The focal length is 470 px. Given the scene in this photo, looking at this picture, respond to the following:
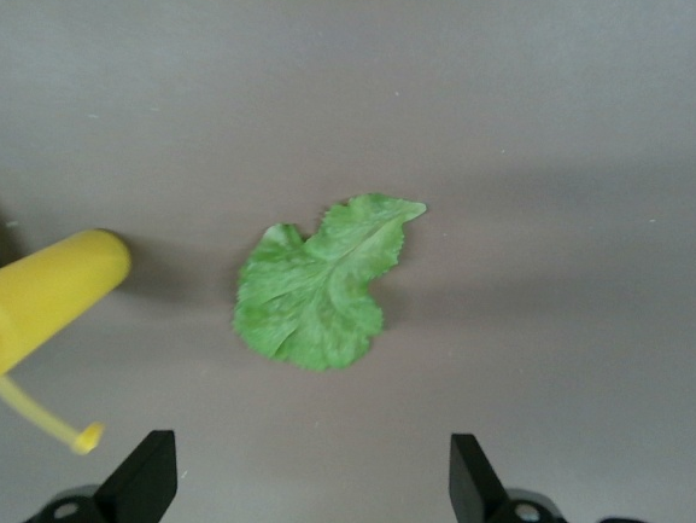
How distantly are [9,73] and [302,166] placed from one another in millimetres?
204

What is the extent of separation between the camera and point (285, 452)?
41.6 cm

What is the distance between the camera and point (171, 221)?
1.139 feet

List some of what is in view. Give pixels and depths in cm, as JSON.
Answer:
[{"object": "mustard bottle", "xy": [33, 302], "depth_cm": 24.6}]

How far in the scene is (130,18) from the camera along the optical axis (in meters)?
0.304

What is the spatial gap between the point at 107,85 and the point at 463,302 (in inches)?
11.84

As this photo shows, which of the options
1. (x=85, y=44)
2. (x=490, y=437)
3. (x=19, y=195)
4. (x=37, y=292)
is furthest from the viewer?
(x=490, y=437)

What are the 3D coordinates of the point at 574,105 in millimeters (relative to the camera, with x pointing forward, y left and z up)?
(323, -157, 107)

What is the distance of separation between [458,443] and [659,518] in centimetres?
45.5

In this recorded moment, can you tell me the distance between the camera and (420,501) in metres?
0.436

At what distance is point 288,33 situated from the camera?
30.7cm

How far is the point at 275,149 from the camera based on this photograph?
0.331 meters

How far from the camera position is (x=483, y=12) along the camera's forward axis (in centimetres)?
30.4

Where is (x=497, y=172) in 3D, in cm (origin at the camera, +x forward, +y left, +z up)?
(33.7, -10.8, 6.4)

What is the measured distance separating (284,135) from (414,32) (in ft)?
0.360

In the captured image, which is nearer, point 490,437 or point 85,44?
point 85,44

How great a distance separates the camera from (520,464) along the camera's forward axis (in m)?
0.422
